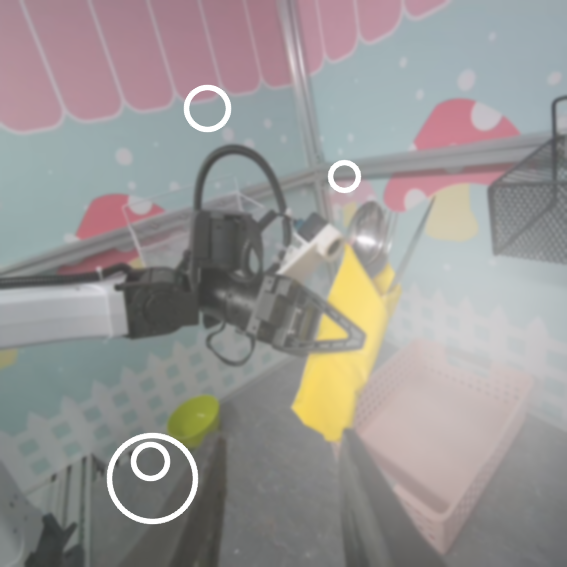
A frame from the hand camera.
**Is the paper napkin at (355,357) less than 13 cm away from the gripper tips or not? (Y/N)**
N

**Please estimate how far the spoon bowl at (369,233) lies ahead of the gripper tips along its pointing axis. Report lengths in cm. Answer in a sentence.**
The gripper's remaining advance to be level with the spoon bowl at (369,233) is 24.8 cm.

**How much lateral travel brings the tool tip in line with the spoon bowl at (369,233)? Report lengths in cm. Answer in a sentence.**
The left/right gap between the gripper fingers and the spoon bowl at (369,233) measures 9.4 cm to the right.

